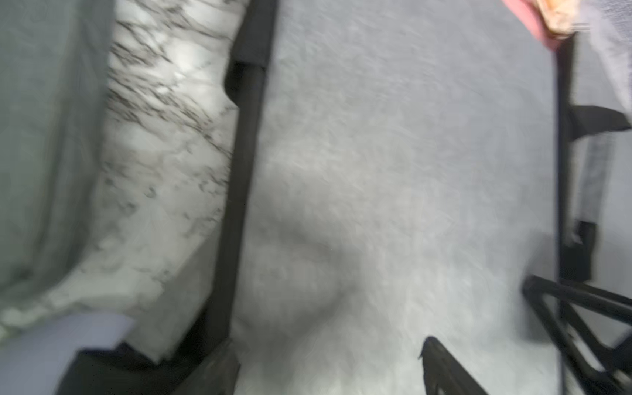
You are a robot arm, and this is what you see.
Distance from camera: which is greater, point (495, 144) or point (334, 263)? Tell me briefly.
Point (495, 144) is further away.
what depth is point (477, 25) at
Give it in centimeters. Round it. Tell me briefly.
The depth is 19cm.
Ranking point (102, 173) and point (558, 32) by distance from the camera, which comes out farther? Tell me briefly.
It's point (558, 32).
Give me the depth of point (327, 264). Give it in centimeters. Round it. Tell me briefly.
About 12cm.
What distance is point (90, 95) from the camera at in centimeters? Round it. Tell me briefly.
10cm or so.
